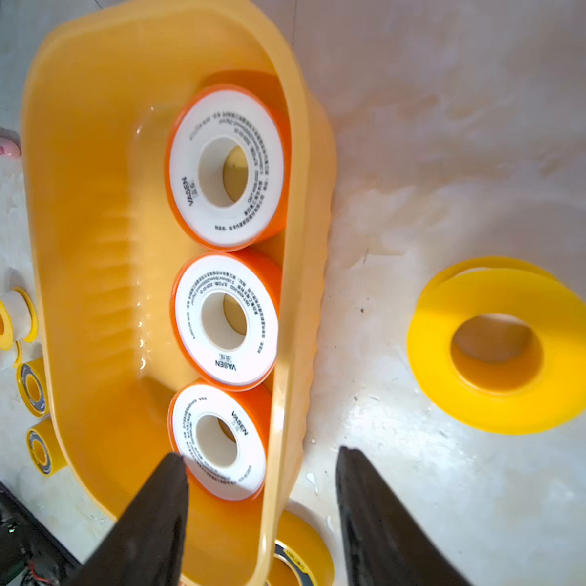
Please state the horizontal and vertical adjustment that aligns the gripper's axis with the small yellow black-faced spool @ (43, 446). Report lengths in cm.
Left 23.9 centimetres, down 21.4 centimetres.
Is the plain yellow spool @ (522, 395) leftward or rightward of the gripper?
Right.
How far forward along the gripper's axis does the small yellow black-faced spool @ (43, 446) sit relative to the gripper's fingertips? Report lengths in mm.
178 millimetres.
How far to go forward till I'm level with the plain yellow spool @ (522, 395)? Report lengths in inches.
1.0 inches.
